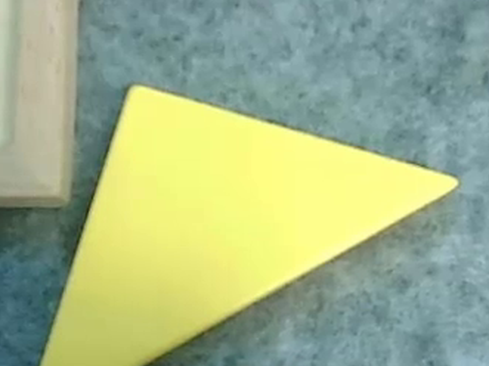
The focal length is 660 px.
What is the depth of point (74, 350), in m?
0.122
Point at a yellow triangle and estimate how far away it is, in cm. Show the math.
Position in the image: (217, 204)
Edges: (127, 102), (244, 307)
Size in pixels = sqrt((244 - 127)^2 + (307 - 102)^2) = 236 px
Real size: about 4.6 cm
Distance = focal length * real size / size in pixels = 660 * 4.6 / 236 = 12.9 cm
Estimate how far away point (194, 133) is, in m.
0.129
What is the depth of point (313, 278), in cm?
13.8
